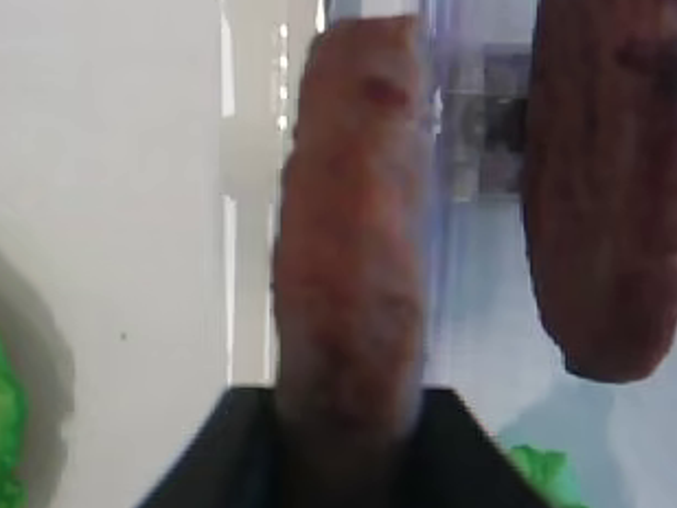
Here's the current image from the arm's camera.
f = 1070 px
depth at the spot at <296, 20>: 25 centimeters
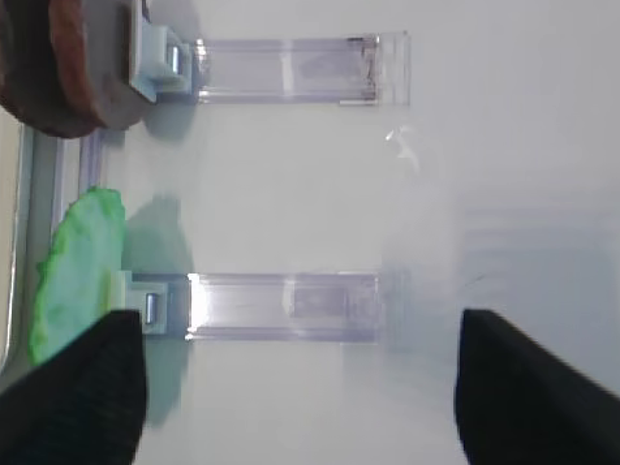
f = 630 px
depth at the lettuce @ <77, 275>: 26 centimeters
